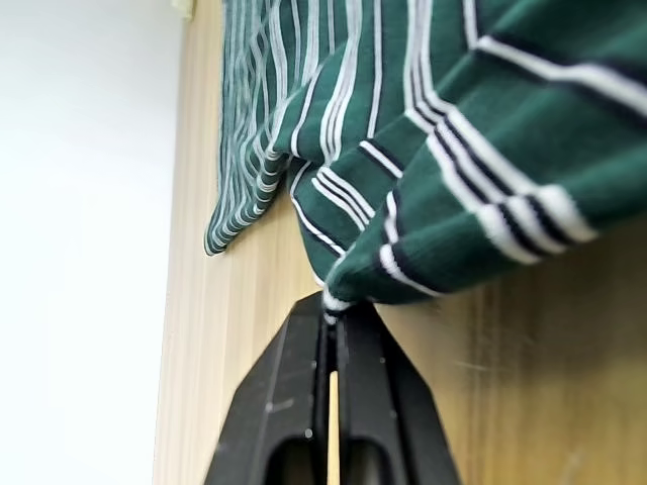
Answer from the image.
Please report the distance between the lens and the point at (506,199).
1) 6.8 cm 2) 14.6 cm
Answer:
1)
How far is the cloth located at (404,263) from me, looking through this camera?
1) 7.0 cm 2) 4.7 cm
Answer:
1)
Relative to the point at (601,257), how far back does the point at (318,252) sit?
1) 3.1 cm 2) 5.5 cm
Answer:
2)
I'd like the distance from the camera to the point at (255,372).
1) 13.8 cm 2) 6.3 cm
Answer:
2)
What distance separates the point at (503,111) from the camera?
1) 7.1 cm 2) 5.0 cm
Answer:
1)
6 cm — is the point at (546,371) closer than that to the camera?
1) No 2) Yes
Answer:
1)
I'd like the distance from the camera to the point at (496,105).
1) 7.2 cm 2) 11.0 cm 3) 4.7 cm 4) 3.1 cm
Answer:
1)
Estimate, in the real 3D scene, the distance from the cloth located at (404,263) to the point at (318,252).
1) 11.7 cm 2) 6.4 cm
Answer:
2)
